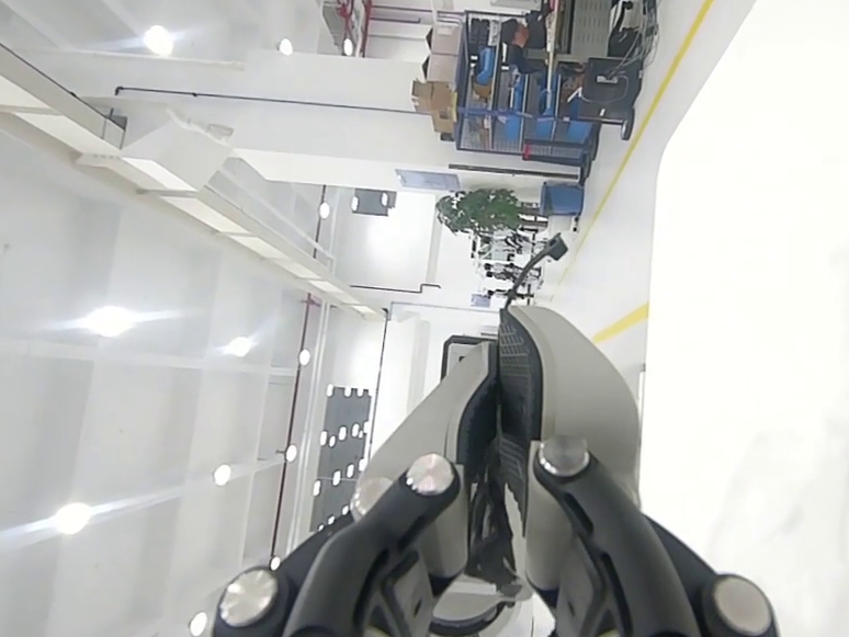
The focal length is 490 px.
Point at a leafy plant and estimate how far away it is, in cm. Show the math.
Position in the image: (494, 208)
Edges: (437, 211), (520, 211)
Apparent span = 520 - 437 = 83 px
Physical span ≈ 101.6 cm
Depth = focal length × physical span / apparent span = 490 × 101.6 / 83 = 599.8 cm
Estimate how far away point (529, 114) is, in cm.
455.4
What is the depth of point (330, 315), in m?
8.382
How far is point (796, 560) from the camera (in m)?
0.338
